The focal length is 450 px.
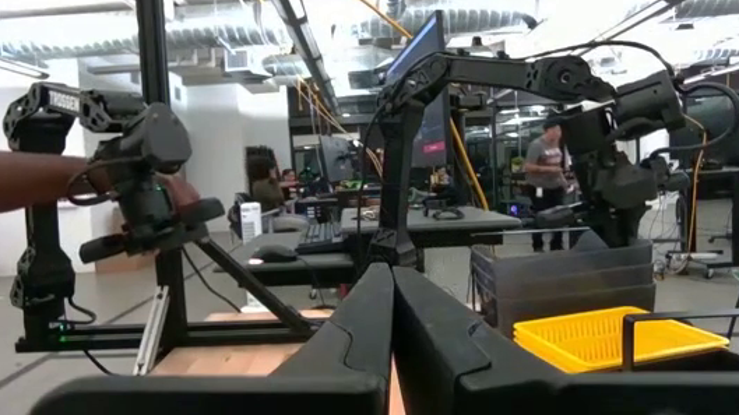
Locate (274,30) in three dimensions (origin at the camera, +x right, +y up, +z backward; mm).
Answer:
(-917, 1711, -4310)

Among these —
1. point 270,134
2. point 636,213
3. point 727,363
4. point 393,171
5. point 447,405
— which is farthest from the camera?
point 270,134

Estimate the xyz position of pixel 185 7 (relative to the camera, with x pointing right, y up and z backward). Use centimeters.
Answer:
(-171.5, 185.8, -410.7)

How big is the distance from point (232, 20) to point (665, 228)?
4.260m

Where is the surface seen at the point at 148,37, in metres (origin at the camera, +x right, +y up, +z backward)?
(-0.372, 0.287, -0.743)

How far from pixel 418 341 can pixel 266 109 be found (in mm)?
5122

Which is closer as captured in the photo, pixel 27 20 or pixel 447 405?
pixel 447 405

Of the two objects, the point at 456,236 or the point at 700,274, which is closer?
the point at 456,236

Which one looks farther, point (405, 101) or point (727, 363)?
point (405, 101)

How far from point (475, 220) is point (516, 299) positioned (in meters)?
0.595

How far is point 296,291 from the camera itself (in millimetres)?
1083

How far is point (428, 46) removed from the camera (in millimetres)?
1183

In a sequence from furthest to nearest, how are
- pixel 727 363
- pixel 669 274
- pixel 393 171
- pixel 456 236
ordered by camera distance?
pixel 669 274, pixel 456 236, pixel 393 171, pixel 727 363

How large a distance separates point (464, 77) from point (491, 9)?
4.176 metres

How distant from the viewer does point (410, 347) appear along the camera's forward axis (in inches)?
3.24

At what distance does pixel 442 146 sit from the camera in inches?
46.76

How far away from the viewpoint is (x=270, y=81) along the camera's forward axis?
16.293 feet

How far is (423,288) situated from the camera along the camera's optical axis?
0.089m

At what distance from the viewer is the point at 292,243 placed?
4.088 ft

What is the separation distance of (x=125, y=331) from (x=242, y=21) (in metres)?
4.010

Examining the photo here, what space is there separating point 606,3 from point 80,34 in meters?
4.985

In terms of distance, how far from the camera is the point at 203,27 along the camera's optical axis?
4122mm

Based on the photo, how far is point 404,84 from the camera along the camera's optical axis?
71.2cm
